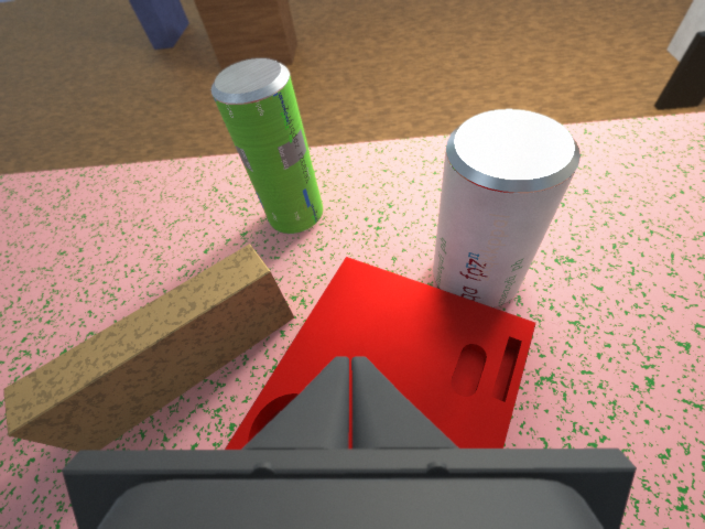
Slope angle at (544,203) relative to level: 90°
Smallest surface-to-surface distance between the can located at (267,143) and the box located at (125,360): 5.9 cm
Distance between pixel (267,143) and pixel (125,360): 16.1 cm
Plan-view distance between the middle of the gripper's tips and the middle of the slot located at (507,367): 8.8 cm
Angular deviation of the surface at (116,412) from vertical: 0°
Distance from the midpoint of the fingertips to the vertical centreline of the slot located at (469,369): 6.7 cm
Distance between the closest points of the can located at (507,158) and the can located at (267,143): 11.1 cm
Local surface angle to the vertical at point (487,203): 0°
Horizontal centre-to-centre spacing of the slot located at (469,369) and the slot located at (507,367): 2.2 cm
